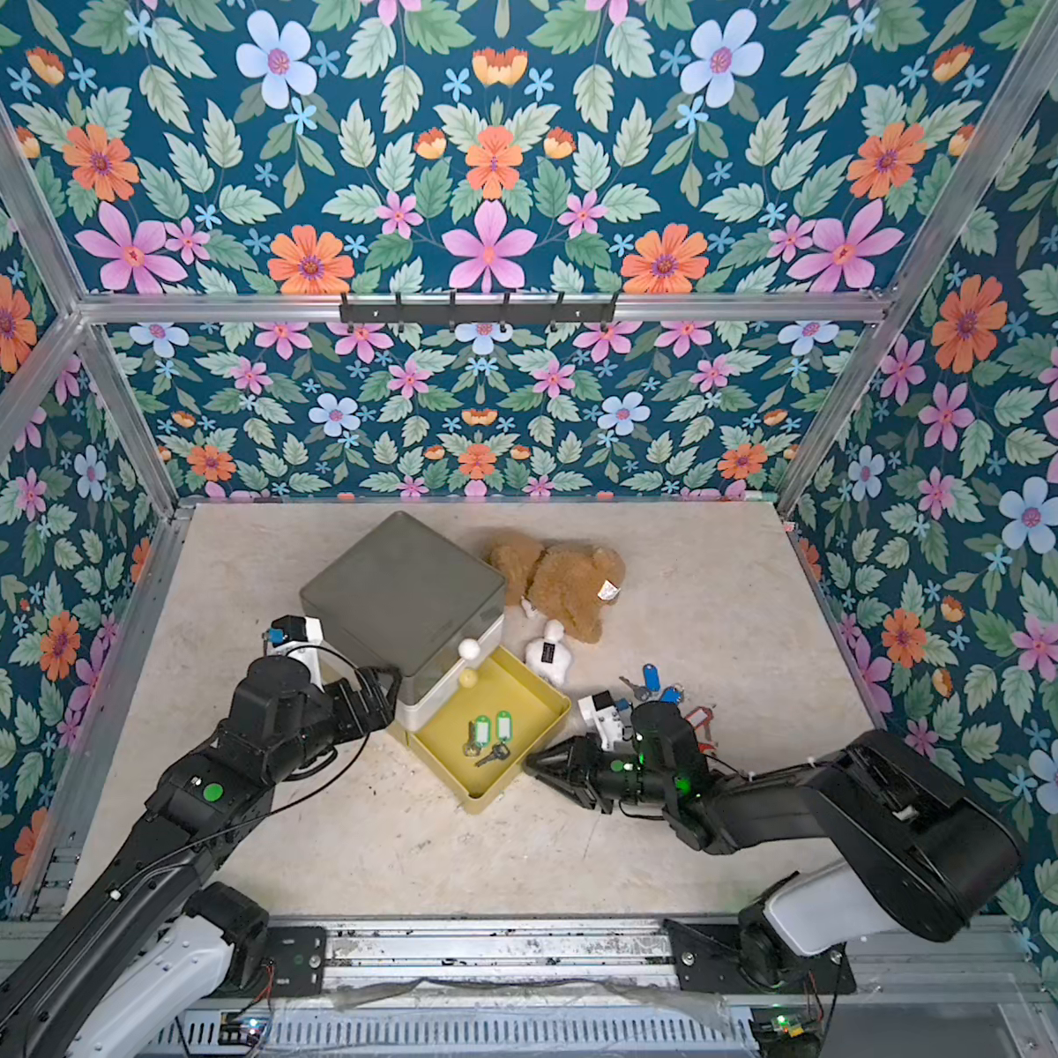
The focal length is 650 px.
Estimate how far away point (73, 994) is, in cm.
43.3
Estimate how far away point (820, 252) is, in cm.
90.7
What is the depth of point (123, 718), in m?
0.96
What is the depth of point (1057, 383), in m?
0.72
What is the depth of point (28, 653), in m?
0.89
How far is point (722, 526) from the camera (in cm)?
120.4
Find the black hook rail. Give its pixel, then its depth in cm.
(400, 314), 94.0 cm
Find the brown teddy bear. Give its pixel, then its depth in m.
(567, 584), 0.970 m
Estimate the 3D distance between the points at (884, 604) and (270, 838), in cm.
97.9
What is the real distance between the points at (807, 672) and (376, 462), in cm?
80.2
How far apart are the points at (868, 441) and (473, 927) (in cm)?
94.5
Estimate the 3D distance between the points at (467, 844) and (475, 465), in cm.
66.3
